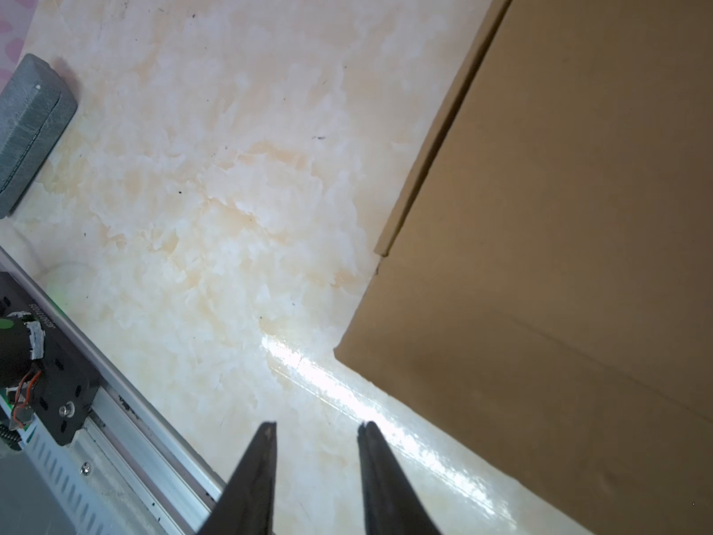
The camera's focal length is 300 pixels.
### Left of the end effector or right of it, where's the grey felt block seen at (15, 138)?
left

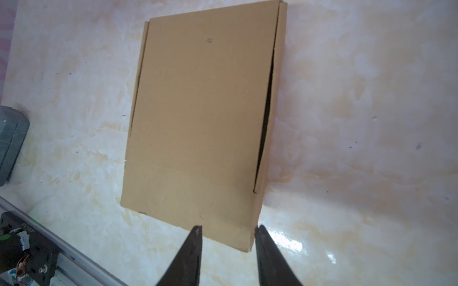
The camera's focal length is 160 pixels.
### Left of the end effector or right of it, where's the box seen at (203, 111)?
left

